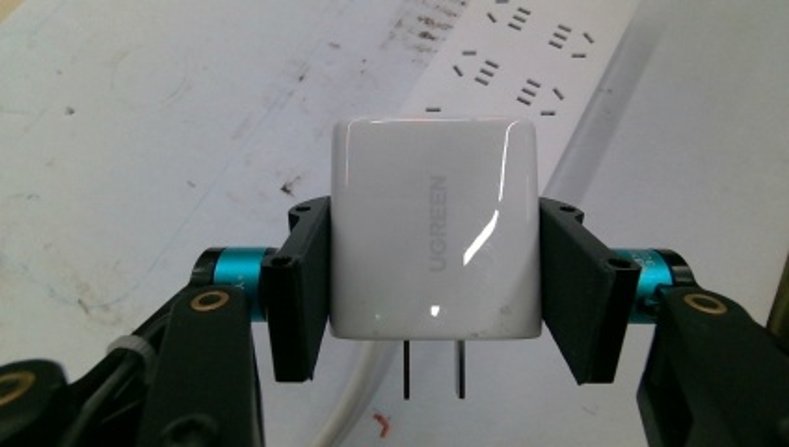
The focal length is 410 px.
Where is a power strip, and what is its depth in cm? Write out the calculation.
Location: (521, 56)
Opposite edges: (456, 22), (591, 97)
Size in pixels = sqrt((591 - 456)^2 + (97 - 22)^2) = 154 px
Physical size ≈ 8.6 cm
Depth = focal length * physical size / size in pixels = 410 * 8.6 / 154 = 22.9 cm
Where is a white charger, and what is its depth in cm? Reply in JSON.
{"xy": [434, 228], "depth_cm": 7.8}
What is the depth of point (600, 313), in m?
0.063
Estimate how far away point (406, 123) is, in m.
0.082
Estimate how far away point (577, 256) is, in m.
0.069
